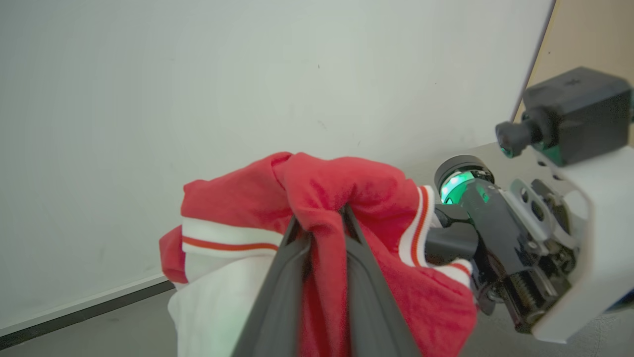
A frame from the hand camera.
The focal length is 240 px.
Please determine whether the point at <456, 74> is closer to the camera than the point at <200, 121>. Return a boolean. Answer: false
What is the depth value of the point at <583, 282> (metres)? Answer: 0.114
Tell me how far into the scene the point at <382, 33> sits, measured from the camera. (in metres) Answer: 0.733
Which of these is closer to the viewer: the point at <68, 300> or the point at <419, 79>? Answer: point at <68, 300>
